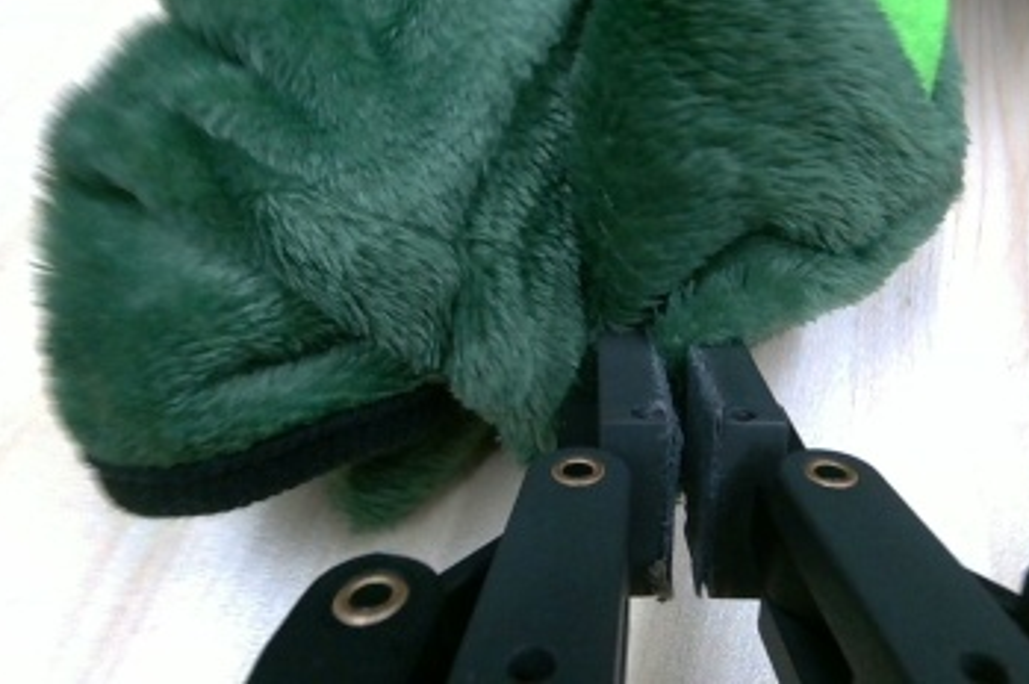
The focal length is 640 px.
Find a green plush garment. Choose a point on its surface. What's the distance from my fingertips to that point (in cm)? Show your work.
Where the fingertips would meet: pixel (662, 372), depth ≈ 11.4 cm
Green plush garment: pixel (402, 175), depth ≈ 10.4 cm
Ahead = object depth - fingertip depth = 10.4 - 11.4 = -1.0 cm
Right of the fingertips ≈ -4.3 cm
Down from the fingertips ≈ -3.3 cm
Straight-line distance = sqrt(ahead^2 + right^2 + down^2) = sqrt((-1.0)^2 + (-4.3)^2 + (-3.3)^2) = 5.5 cm
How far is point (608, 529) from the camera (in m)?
0.063
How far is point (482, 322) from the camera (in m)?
0.089
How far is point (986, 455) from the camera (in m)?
0.129
